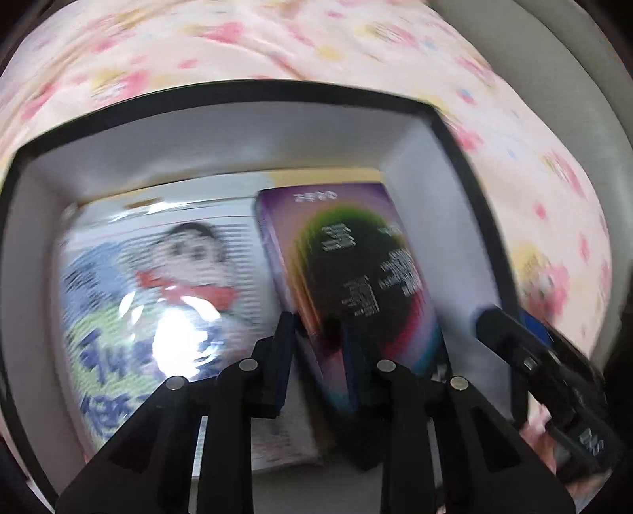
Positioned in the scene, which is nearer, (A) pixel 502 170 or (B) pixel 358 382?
(B) pixel 358 382

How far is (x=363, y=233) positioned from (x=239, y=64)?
0.240 metres

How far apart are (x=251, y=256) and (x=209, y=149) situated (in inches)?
3.11

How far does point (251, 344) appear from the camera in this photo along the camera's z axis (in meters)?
0.127

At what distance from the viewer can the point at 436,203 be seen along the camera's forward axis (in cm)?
16.0

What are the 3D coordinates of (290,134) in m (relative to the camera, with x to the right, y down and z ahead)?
(-0.016, -0.084, 0.149)

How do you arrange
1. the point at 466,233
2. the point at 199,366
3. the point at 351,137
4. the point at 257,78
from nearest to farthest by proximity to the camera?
the point at 199,366, the point at 466,233, the point at 351,137, the point at 257,78

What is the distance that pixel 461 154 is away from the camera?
13.0 centimetres

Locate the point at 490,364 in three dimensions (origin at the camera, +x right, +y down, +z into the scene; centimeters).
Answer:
(12.1, 7.2, 12.4)

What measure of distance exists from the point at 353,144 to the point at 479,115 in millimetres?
220

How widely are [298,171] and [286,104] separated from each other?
0.212ft

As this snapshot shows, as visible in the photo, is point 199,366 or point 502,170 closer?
point 199,366

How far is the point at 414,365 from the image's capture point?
136 mm

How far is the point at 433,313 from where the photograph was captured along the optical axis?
0.503ft

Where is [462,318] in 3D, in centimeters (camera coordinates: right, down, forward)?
(10.7, 4.2, 15.1)

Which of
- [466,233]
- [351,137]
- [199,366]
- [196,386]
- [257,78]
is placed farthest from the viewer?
[257,78]

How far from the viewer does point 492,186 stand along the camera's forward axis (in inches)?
8.14

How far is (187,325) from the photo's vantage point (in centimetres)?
11.9

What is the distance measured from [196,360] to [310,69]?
290 millimetres

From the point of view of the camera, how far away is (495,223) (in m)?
0.118

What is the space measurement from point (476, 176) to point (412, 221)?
73mm

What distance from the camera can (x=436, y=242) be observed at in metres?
0.169

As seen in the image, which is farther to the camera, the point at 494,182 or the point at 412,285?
the point at 494,182
